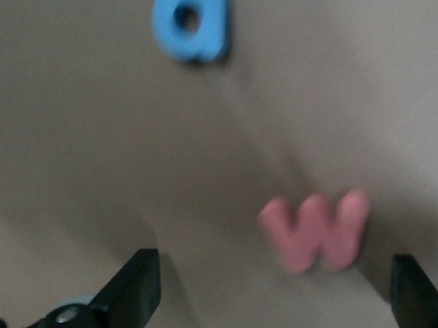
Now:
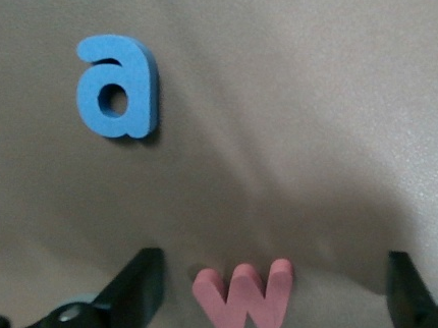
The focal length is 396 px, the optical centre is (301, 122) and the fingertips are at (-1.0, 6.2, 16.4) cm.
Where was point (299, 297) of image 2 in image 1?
[371, 240]
